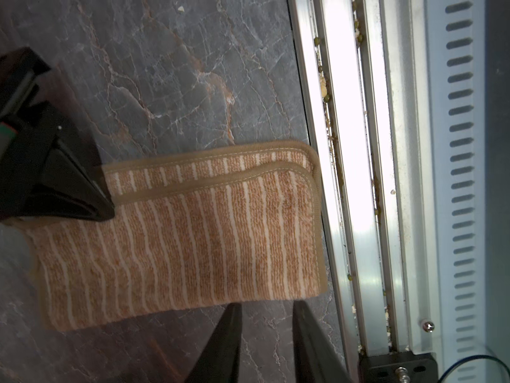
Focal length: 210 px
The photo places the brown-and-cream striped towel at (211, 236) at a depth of 188 mm.
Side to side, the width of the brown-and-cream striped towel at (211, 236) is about 132 mm.
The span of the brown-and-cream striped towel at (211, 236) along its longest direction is 264 mm.
